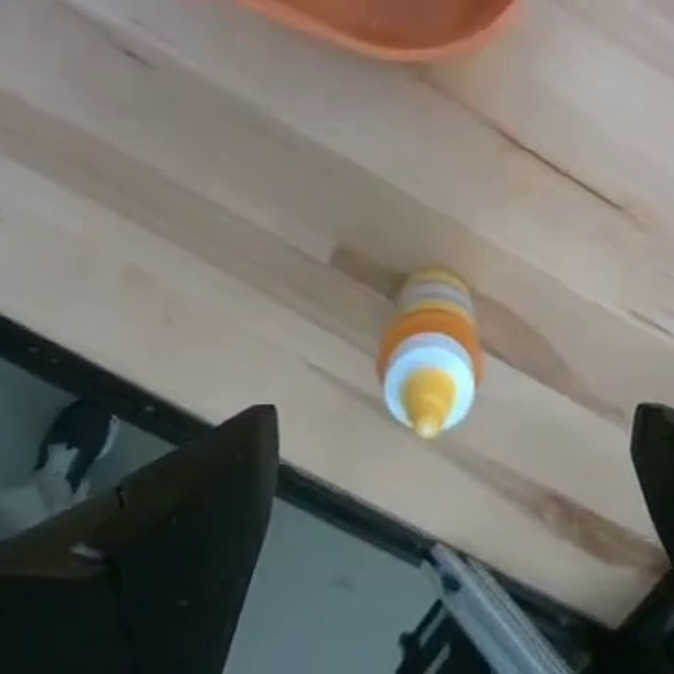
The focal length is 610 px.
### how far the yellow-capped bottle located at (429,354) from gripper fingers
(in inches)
2.7 in.

